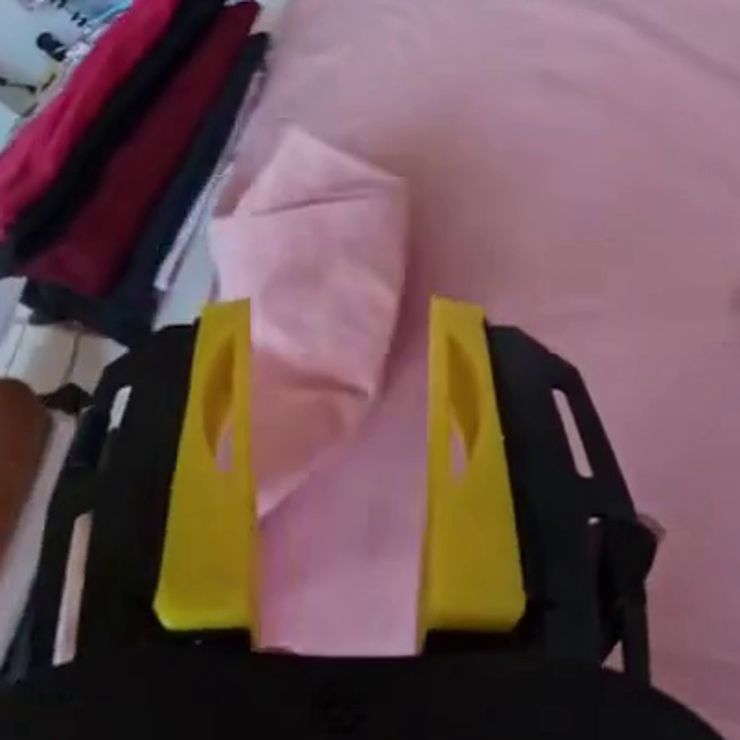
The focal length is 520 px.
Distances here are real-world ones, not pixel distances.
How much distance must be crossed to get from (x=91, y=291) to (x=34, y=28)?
235.4 centimetres

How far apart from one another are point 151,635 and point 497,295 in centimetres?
22.6

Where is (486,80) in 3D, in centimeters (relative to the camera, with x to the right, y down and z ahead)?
(8.4, -19.5, 31.4)

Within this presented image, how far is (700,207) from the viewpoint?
0.209 m

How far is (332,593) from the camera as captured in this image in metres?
0.243

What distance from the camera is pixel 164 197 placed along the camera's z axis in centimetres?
42.2

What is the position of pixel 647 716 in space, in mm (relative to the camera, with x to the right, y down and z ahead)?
(34, 42, 50)

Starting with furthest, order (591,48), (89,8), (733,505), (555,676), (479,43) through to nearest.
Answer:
1. (89,8)
2. (479,43)
3. (591,48)
4. (733,505)
5. (555,676)

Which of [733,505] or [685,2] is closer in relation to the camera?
[733,505]

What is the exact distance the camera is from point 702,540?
169mm

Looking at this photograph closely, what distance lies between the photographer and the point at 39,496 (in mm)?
352

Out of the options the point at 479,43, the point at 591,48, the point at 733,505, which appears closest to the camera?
the point at 733,505

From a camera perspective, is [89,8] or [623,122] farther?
[89,8]

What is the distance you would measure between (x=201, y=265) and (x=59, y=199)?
0.133 metres

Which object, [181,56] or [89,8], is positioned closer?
[181,56]

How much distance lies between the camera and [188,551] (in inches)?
2.74

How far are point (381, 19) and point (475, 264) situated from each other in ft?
1.055

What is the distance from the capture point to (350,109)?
0.389 m

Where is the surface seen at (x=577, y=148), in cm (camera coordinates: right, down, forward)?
(11.7, -11.8, 25.6)

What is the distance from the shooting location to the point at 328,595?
0.798ft

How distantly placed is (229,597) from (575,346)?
0.646 feet

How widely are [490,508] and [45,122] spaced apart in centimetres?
51.8

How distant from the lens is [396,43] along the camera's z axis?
392 millimetres
